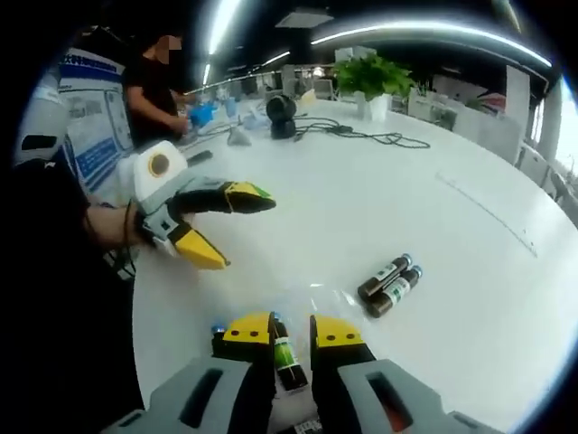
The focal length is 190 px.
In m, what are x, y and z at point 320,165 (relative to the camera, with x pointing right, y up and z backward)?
(0.042, 0.116, -0.375)

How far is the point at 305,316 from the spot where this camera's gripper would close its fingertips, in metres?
0.042

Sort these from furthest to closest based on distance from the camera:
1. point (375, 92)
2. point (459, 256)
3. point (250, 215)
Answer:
1. point (375, 92)
2. point (250, 215)
3. point (459, 256)

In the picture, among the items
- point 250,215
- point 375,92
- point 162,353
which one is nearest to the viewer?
point 162,353

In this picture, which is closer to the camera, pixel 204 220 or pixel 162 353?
pixel 162 353

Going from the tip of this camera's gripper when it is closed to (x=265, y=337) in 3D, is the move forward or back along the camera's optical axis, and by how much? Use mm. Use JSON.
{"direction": "back", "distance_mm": 54}

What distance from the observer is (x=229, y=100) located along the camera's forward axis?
109.7 cm

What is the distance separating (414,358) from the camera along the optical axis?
0.108m

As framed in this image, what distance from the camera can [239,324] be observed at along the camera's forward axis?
0.084 metres

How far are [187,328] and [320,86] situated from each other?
4.071m

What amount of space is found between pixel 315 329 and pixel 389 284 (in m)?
0.103

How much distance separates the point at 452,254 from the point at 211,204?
0.284 meters

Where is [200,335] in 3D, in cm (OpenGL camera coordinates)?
(-9.7, -11.1, -14.6)

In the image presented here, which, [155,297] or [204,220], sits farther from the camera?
[204,220]

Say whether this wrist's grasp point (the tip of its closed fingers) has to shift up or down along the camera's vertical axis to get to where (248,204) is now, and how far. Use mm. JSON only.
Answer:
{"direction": "up", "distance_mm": 72}

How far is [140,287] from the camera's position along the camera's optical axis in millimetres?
189

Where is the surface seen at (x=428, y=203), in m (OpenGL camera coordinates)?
(0.204, 0.029, -0.252)

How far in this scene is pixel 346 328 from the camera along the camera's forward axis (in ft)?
0.274

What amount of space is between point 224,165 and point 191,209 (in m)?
0.296

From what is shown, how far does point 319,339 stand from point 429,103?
14.458 feet

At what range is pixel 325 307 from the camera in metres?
0.162

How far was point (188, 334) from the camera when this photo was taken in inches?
5.75

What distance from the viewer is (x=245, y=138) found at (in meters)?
0.546

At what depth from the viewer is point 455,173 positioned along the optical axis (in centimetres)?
32.1

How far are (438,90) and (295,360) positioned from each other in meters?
4.967

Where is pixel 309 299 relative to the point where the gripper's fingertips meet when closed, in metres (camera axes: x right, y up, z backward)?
(-0.002, -0.017, -0.043)
